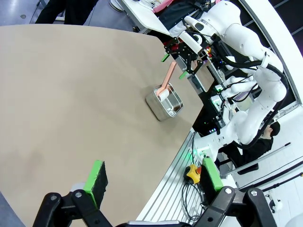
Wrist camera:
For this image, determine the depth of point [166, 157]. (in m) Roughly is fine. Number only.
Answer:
0.56
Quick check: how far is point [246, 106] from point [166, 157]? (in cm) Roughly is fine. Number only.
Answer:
291
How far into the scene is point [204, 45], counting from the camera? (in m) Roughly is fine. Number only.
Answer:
0.51
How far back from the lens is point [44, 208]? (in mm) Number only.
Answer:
78
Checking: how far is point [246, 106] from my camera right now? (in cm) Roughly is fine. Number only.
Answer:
288
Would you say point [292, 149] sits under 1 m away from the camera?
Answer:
No
